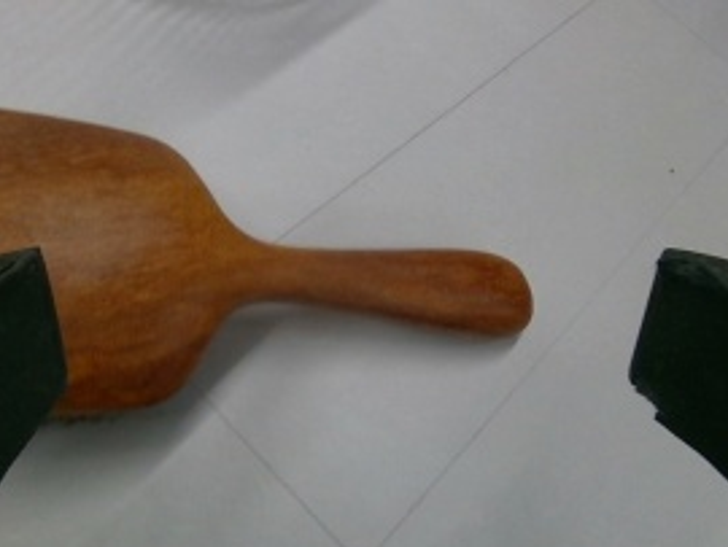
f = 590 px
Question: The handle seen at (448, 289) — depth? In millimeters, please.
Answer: Roughly 184 millimeters.

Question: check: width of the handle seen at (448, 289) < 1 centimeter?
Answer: Nope.

